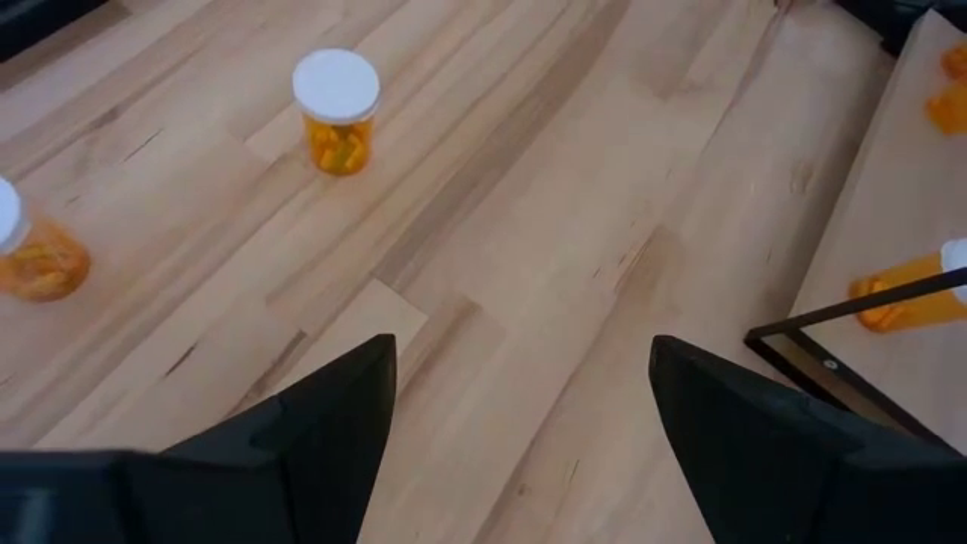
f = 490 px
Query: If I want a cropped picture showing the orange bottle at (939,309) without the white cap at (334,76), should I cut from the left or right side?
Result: Left
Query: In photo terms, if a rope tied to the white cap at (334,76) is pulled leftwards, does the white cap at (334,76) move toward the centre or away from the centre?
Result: Away from the centre
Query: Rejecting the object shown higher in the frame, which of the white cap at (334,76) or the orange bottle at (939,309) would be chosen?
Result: The orange bottle
